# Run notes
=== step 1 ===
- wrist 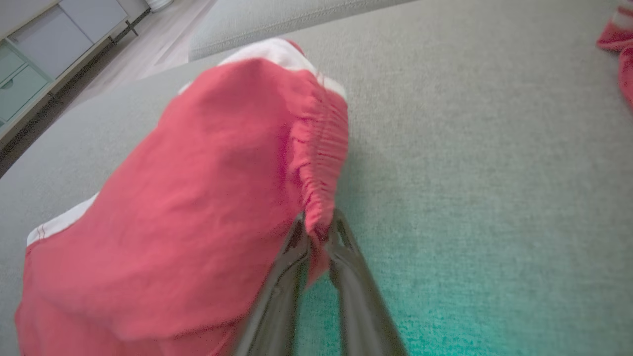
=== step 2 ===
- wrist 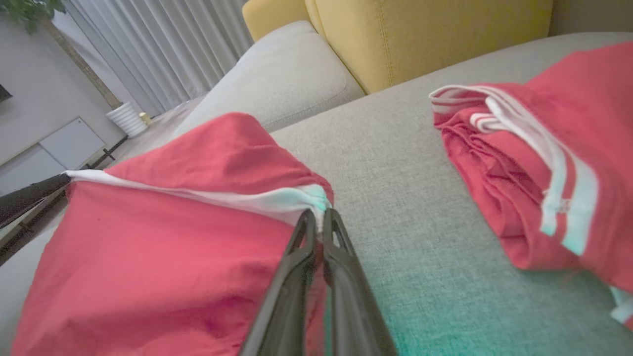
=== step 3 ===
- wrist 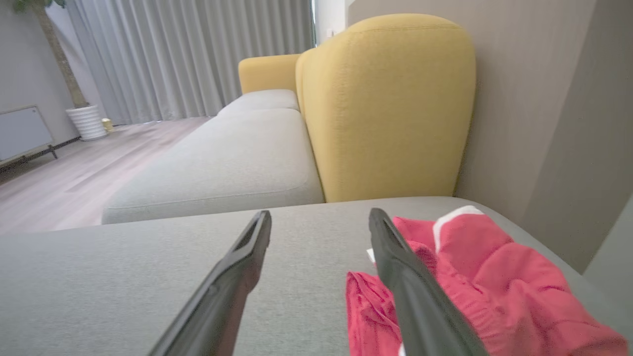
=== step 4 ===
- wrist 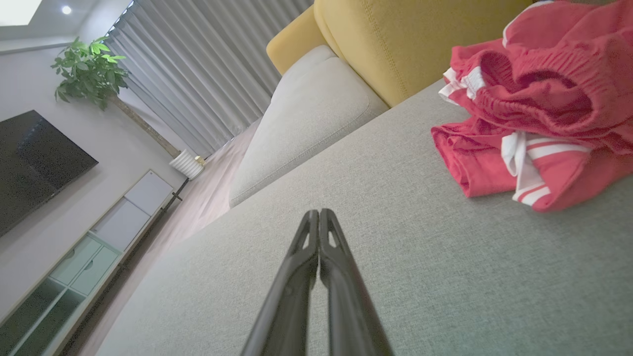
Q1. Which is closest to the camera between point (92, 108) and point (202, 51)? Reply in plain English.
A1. Point (92, 108) is closer to the camera.

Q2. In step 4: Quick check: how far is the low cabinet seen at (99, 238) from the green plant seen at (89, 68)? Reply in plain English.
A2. ~197.5 cm

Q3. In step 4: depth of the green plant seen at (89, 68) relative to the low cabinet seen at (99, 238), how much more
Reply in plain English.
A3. The green plant seen at (89, 68) is farther by 55.7 cm.

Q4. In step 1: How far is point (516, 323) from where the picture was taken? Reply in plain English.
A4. Somewhere near 9.0 cm.

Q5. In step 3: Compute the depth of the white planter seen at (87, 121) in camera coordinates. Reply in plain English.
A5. Maybe 270.9 cm.

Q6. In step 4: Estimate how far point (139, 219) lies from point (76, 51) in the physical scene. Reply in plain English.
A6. roughly 205.6 cm

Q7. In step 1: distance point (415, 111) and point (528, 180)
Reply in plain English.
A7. Straight line: 7.2 cm.

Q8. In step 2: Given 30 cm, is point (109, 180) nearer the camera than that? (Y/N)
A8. Y.

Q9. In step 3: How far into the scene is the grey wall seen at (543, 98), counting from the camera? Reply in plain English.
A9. Roughly 37.2 cm from the viewpoint.

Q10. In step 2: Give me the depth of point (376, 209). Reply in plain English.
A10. Its depth is about 15.8 cm.

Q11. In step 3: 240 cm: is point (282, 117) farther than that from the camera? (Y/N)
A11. N.

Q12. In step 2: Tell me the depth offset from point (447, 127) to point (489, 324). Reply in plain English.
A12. Something like -7.0 cm.

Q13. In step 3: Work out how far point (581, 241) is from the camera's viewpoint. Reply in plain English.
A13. About 42.6 cm from the camera.

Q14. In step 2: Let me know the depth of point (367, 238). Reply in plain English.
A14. The camera is 14.4 cm from point (367, 238).

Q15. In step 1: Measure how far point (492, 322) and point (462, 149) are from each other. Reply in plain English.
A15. They're about 8.4 cm apart.

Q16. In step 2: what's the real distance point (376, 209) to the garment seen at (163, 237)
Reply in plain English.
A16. Straight line: 14.0 cm.

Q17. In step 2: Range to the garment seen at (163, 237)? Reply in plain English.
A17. 15.7 cm from the camera.

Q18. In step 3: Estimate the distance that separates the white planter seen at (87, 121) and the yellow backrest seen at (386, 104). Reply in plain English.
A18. Around 364.3 cm.

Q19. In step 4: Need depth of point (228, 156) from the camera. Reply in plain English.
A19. 314.0 cm or so.

